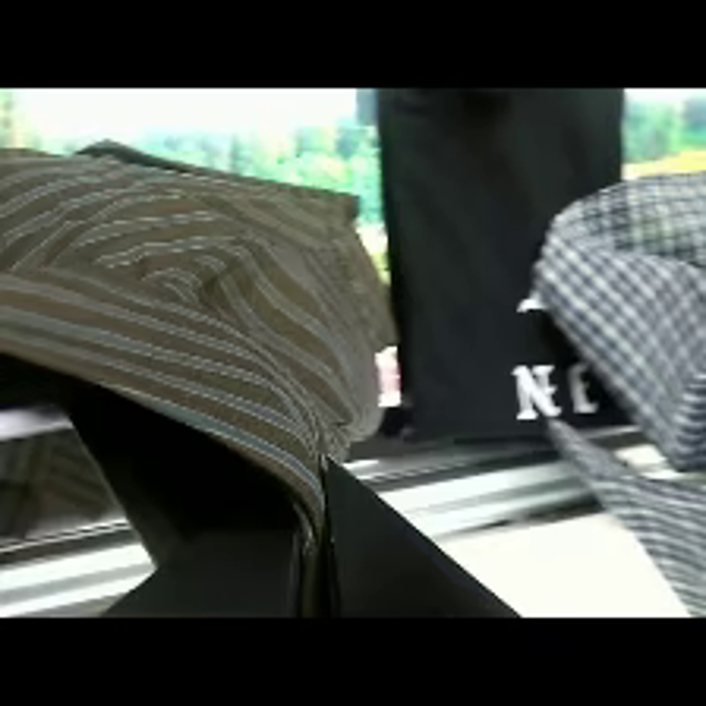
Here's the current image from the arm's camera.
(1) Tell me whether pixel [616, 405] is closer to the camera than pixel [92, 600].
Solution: No.
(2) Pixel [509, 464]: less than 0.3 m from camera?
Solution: No.
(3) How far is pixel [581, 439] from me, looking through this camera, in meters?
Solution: 0.54 m.
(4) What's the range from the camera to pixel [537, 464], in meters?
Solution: 0.57 m.
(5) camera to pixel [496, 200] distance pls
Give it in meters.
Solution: 0.55 m.
